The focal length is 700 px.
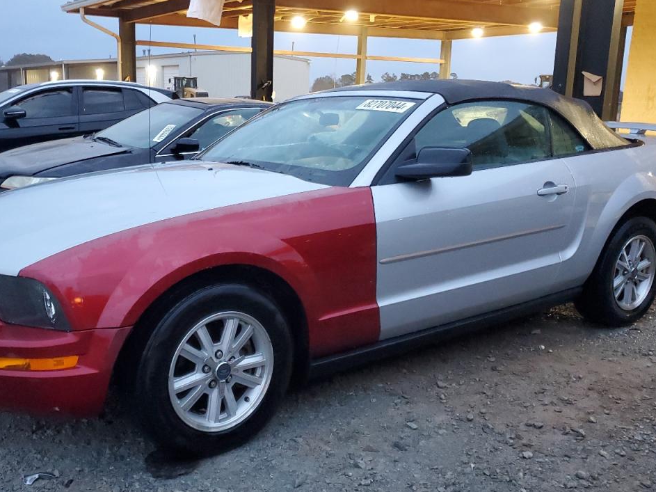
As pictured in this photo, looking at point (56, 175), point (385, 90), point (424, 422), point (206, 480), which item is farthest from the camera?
point (56, 175)

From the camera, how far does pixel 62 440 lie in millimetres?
3049

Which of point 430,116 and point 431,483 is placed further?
point 430,116

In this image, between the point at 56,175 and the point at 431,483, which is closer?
the point at 431,483

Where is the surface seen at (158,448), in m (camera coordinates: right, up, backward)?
(-0.71, -0.85, -2.87)

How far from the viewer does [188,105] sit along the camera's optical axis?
7091mm

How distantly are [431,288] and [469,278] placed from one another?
26 centimetres

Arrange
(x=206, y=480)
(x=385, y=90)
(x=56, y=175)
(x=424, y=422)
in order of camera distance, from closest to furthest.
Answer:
(x=206, y=480) → (x=424, y=422) → (x=385, y=90) → (x=56, y=175)

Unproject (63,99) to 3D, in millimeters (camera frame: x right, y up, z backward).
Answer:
(-3458, 1912, -9012)

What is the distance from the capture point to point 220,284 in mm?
2810

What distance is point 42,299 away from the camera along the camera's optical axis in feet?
8.26

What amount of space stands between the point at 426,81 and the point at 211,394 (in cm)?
216

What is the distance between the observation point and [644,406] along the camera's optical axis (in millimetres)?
3555

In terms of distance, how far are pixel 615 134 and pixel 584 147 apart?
20.9 inches

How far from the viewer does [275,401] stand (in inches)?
120

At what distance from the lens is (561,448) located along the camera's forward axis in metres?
3.12

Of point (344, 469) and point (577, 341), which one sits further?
point (577, 341)

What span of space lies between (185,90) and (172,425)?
12.5 m

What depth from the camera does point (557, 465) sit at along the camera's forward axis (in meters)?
2.97

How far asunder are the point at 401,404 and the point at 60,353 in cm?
172

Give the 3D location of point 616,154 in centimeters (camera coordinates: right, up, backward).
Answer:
(178, 57, -446)

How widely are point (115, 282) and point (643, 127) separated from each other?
4.22 meters

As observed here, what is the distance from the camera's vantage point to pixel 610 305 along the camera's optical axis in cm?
447
